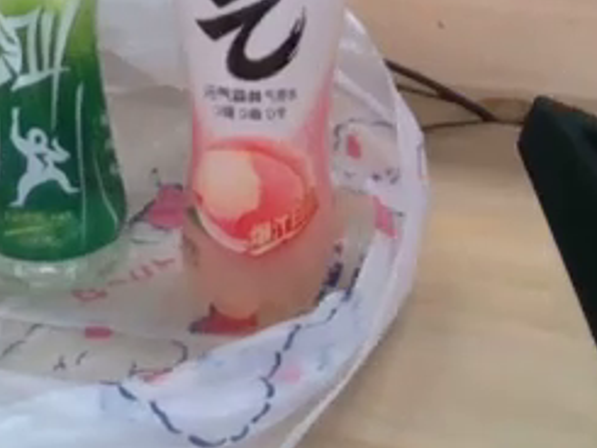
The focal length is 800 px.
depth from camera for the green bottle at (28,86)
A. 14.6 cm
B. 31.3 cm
B
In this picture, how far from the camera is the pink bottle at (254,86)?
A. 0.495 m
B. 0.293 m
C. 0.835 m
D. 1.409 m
B
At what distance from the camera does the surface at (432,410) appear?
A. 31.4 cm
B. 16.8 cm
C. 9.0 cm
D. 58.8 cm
A
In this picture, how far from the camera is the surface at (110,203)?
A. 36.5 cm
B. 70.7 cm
A
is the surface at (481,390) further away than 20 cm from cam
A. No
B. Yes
B
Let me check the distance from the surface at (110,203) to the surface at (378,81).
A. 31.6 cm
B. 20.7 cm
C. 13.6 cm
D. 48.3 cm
C
